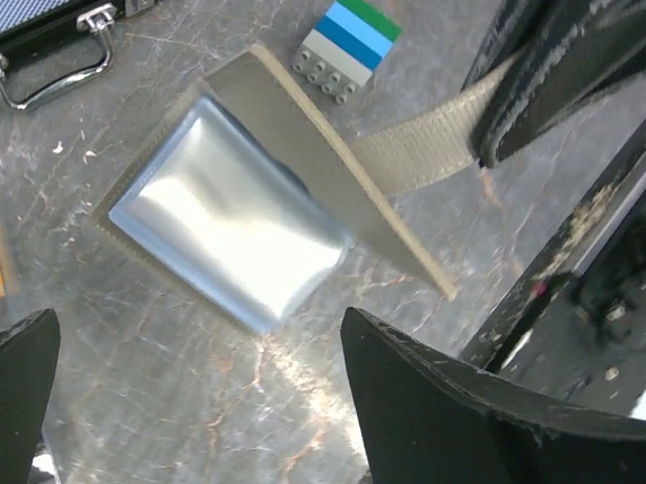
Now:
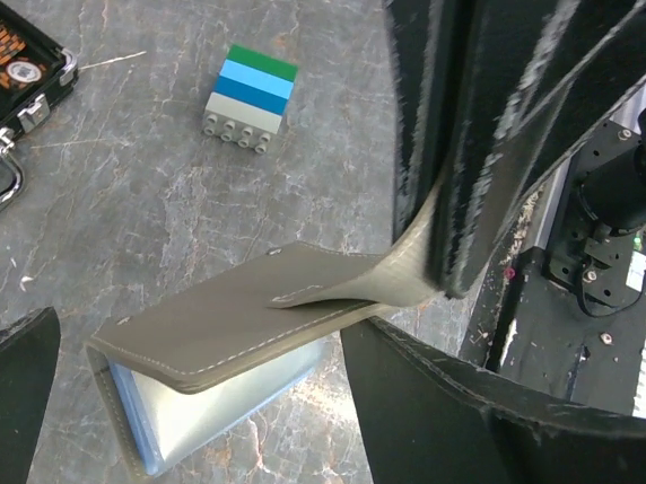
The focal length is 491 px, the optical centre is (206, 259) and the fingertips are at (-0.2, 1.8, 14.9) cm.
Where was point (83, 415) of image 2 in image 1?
[109, 291]
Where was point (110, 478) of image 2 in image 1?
[118, 353]
